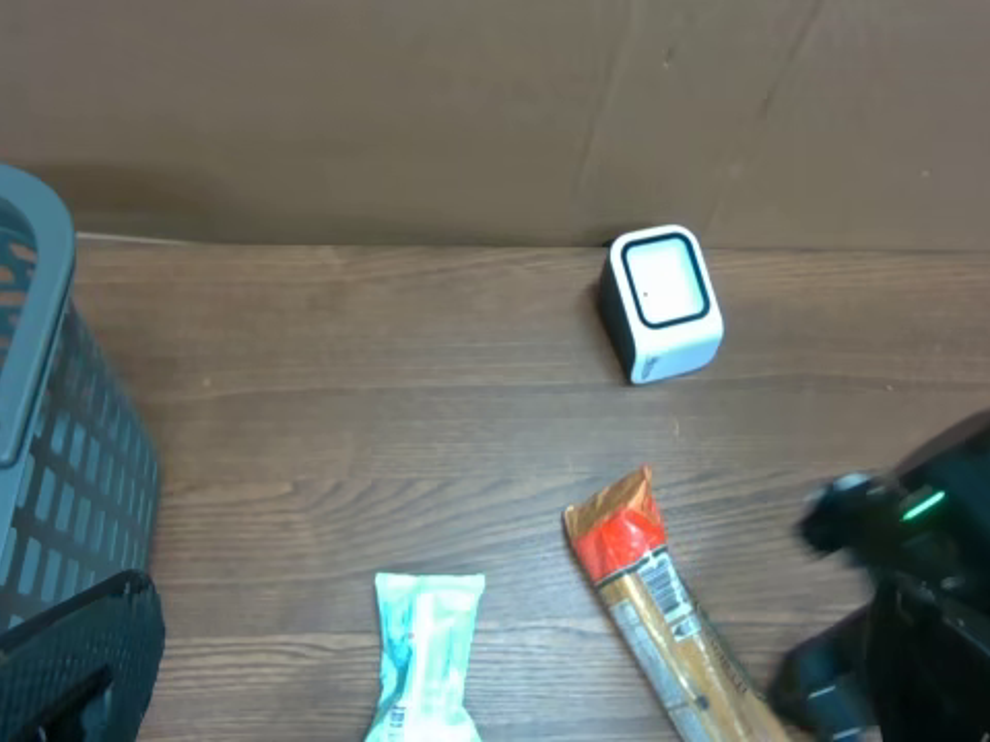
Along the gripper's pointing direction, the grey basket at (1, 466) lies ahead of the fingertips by 17.6cm.
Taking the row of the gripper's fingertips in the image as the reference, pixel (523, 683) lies below it.
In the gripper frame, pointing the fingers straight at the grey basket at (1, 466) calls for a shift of 22.6cm to the left and 9.6cm down.
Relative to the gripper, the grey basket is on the left.
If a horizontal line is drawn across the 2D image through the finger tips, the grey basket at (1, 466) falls above it.
